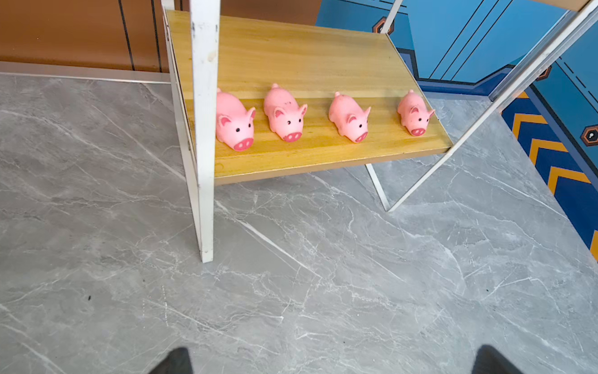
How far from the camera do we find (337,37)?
0.396 metres

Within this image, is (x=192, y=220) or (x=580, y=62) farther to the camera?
(x=580, y=62)

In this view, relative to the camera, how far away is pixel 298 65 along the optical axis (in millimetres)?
346

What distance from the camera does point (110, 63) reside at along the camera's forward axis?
50.3cm

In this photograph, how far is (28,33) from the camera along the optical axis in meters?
0.445

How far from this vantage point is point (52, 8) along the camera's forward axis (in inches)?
16.82

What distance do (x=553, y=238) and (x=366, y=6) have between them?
0.562 metres

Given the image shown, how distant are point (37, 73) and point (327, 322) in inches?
19.18

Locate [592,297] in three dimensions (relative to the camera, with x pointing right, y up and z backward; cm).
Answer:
(56.0, -19.8, -50.6)

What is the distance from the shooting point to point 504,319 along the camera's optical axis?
437mm

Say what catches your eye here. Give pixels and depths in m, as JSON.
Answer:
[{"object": "grey marble counter", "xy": [336, 301], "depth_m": 0.389}]

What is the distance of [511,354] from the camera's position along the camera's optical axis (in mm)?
410

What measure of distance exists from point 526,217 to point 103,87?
76.9 centimetres

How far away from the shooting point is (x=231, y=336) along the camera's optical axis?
343 millimetres

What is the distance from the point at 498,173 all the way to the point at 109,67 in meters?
0.747

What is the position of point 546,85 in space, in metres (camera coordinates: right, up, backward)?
(0.622, 0.239, -0.688)

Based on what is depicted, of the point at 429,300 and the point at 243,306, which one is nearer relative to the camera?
the point at 243,306

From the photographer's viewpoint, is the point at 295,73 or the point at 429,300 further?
the point at 429,300
